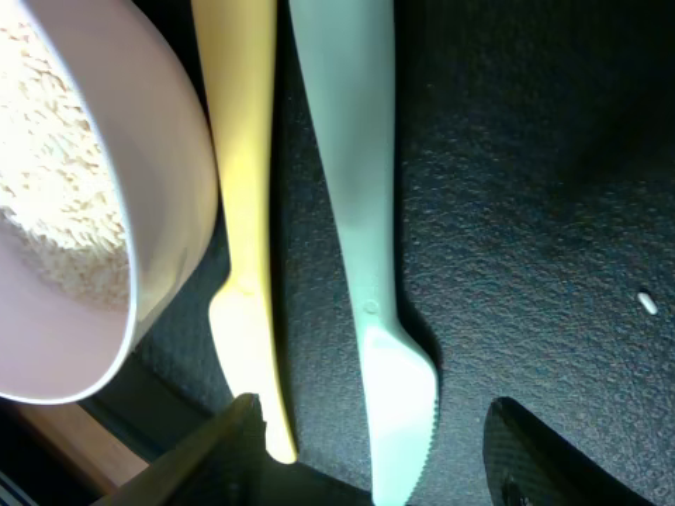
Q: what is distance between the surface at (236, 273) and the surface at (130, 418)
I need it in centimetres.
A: approximately 10.5cm
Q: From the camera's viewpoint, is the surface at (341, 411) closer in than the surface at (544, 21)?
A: no
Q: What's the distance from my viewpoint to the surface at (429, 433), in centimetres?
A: approximately 13.9cm
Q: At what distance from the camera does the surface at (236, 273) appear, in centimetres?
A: approximately 13.8cm
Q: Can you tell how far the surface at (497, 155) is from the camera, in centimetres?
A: approximately 10.2cm
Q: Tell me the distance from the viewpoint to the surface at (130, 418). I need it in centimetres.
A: approximately 19.9cm
